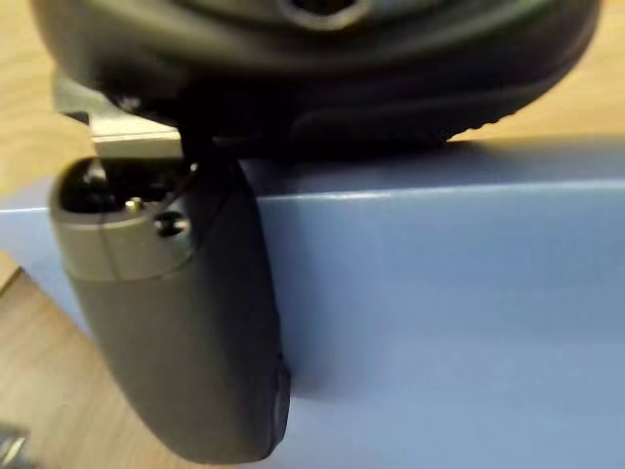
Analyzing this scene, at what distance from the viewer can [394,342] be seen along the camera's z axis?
2.99 inches

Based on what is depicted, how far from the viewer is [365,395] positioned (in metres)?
0.088

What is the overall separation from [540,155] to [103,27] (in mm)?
80

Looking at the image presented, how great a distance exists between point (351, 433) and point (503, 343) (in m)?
0.059

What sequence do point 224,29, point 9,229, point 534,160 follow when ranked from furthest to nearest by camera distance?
point 9,229, point 534,160, point 224,29

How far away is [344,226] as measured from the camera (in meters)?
0.062

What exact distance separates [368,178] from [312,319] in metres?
0.039

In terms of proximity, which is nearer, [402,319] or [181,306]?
[181,306]

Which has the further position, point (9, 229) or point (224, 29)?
point (9, 229)

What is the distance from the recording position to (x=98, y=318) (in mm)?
52

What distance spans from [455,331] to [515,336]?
0.013 m

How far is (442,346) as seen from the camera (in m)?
0.074

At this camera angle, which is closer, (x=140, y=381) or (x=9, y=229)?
(x=140, y=381)

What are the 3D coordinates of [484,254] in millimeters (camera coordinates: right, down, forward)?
(34, 3, 61)

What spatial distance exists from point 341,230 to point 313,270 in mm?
13

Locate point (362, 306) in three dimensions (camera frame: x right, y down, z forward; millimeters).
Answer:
(11, 17, 72)

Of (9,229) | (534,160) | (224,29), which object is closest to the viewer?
(224,29)

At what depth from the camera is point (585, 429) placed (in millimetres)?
79

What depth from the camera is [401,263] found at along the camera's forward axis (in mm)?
64

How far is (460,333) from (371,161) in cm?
4.6

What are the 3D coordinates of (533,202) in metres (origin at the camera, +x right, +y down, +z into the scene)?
(0.040, -0.007, 0.055)

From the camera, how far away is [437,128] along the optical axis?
0.198 ft

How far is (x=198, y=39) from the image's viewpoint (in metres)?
0.039
